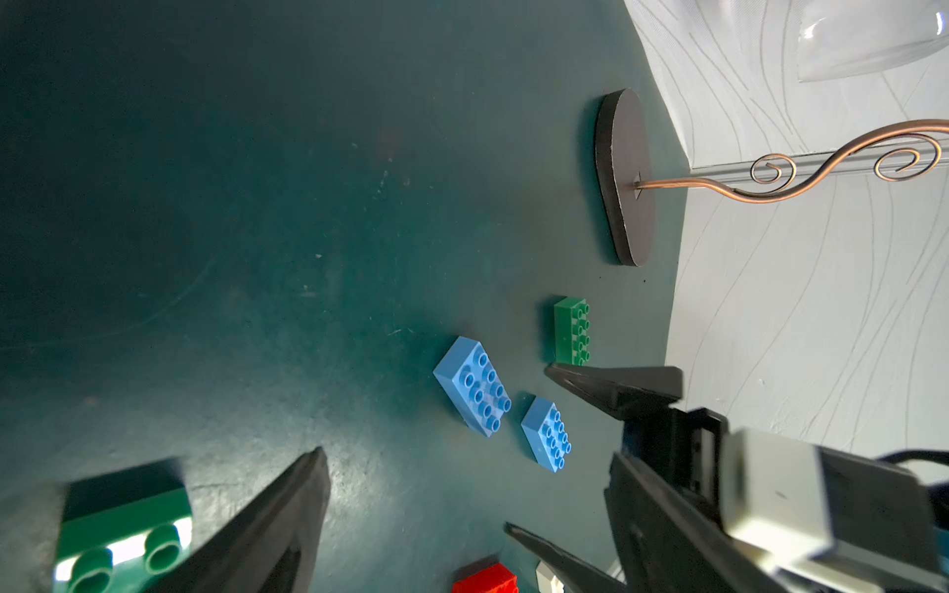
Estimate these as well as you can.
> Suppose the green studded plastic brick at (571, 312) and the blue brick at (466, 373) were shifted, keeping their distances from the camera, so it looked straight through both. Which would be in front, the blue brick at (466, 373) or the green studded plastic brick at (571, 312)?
the blue brick
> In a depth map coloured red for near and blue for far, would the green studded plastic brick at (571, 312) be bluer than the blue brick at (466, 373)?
yes
